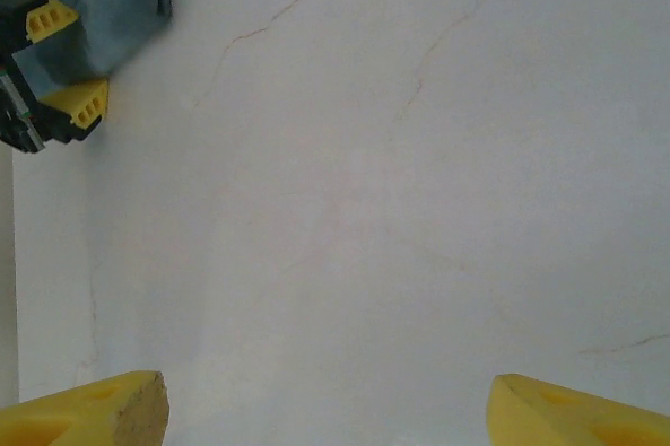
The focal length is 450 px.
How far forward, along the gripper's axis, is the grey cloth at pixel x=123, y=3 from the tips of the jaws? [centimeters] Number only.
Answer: 31
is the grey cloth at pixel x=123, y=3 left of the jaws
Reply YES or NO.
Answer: YES
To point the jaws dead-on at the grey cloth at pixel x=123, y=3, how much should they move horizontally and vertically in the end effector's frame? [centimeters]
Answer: left 16, up 8
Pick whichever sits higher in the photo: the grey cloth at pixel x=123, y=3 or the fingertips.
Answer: the grey cloth at pixel x=123, y=3
